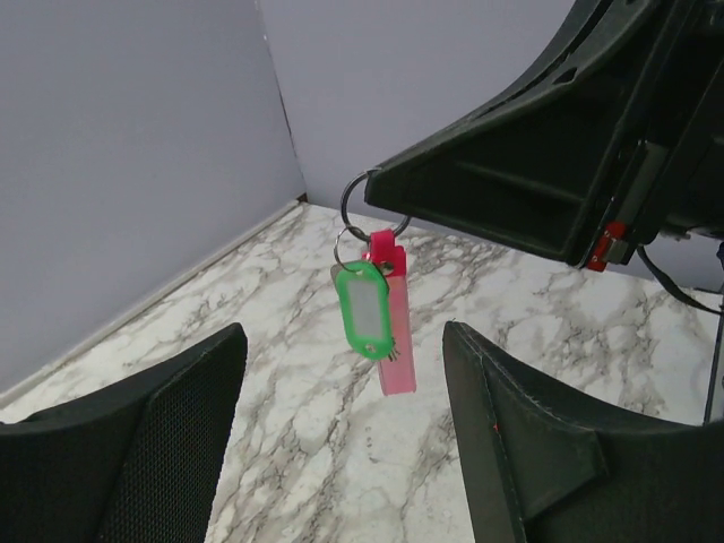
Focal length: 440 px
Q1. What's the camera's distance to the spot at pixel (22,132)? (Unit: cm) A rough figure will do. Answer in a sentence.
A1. From the lens, the spot at pixel (22,132) is about 54 cm away.

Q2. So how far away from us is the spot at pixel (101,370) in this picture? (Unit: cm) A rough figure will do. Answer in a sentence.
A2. Relative to the camera, the spot at pixel (101,370) sits at a depth of 60 cm.

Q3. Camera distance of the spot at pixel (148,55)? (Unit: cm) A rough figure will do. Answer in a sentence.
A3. Along the camera's viewing axis, the spot at pixel (148,55) is 64 cm out.

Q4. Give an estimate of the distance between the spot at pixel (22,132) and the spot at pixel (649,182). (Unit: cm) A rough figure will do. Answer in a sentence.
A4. The spot at pixel (22,132) and the spot at pixel (649,182) sit about 67 cm from each other.

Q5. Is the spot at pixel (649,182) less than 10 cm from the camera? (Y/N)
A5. N

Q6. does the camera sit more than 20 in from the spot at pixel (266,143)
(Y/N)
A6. Y

